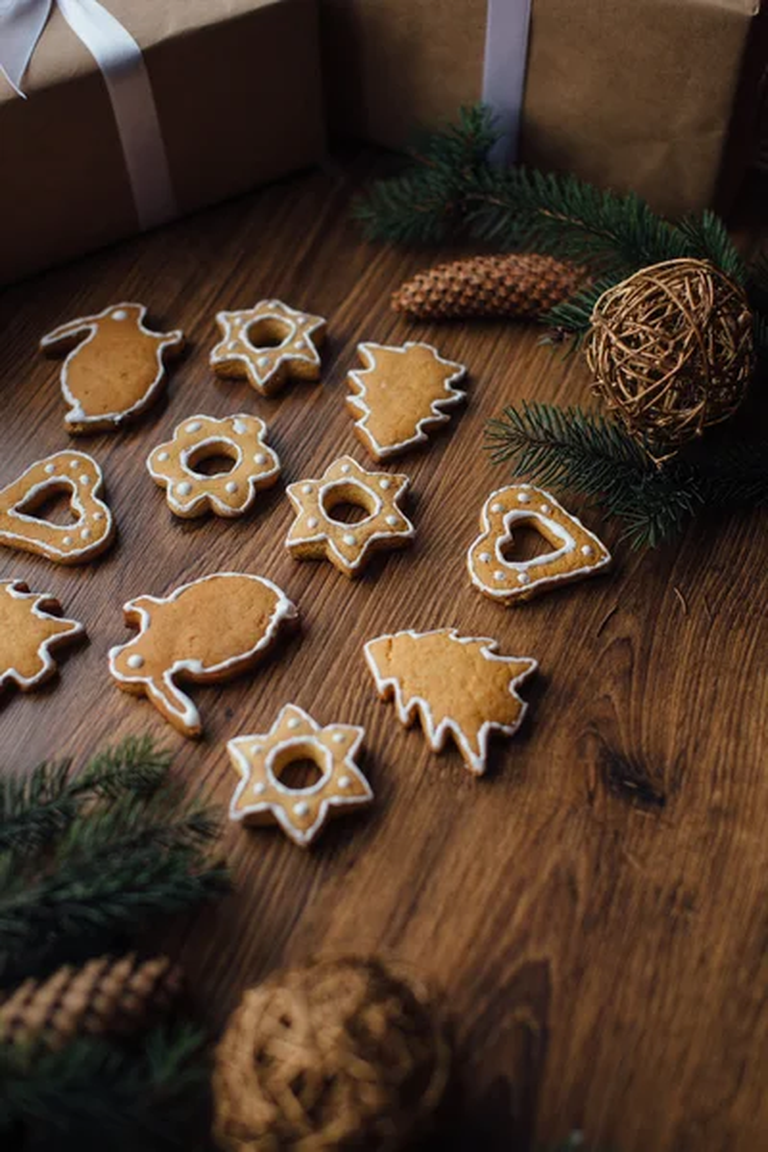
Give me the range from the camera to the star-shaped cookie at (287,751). 66.5 cm.
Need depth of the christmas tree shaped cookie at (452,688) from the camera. 67.6 cm.
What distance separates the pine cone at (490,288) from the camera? 77.8 cm.
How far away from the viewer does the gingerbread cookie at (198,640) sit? 69.1 cm.
